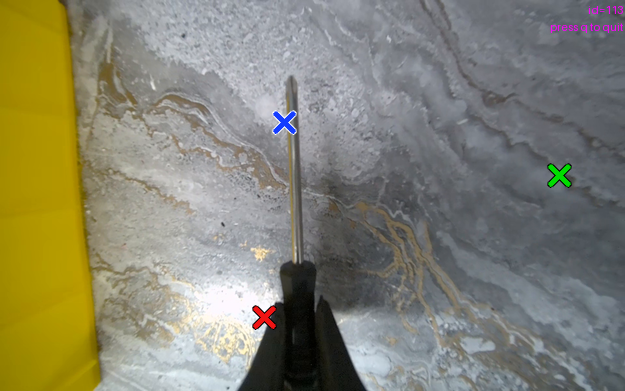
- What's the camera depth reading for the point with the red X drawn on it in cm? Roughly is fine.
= 12
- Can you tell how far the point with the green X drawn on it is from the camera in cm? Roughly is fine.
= 10
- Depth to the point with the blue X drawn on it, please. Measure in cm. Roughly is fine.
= 12
